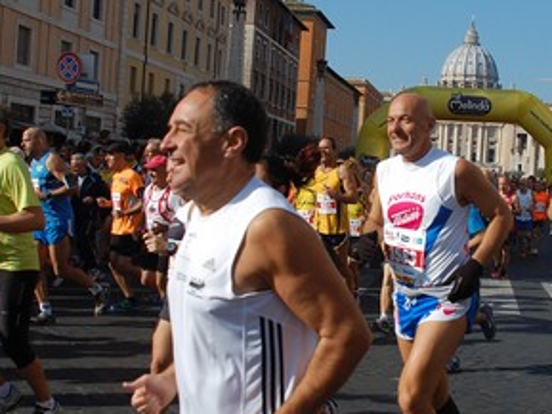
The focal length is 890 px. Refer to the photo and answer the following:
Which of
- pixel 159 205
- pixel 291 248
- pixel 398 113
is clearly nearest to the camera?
pixel 291 248

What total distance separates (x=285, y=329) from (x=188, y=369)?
302 mm

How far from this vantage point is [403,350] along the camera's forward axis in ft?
15.3

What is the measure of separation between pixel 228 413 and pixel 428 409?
85.4 inches

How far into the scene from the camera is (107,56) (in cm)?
4280

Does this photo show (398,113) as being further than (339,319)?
Yes

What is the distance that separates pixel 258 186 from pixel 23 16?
111 feet

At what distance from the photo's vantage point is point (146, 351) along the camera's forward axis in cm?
848

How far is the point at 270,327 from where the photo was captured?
235cm

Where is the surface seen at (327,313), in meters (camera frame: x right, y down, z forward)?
(0.13, 0.28, 2.30)

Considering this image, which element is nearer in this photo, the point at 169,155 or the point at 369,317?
the point at 169,155

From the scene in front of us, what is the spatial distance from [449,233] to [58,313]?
6639 millimetres

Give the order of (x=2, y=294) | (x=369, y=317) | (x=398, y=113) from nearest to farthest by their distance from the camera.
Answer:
(x=398, y=113) → (x=2, y=294) → (x=369, y=317)

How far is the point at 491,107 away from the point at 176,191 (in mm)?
30345

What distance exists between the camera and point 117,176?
1044 cm

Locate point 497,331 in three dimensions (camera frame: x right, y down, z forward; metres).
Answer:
(2.68, 1.51, 10.60)

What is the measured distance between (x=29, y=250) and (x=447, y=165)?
8.94 ft

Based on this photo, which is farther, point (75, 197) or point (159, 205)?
point (75, 197)

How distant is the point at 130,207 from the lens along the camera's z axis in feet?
33.6

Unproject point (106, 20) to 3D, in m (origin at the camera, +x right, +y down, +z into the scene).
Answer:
(-7.77, -8.62, 42.33)

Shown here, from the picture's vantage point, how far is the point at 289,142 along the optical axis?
5640 cm

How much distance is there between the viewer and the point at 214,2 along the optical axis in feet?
196

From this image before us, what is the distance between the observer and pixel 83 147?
1437 centimetres
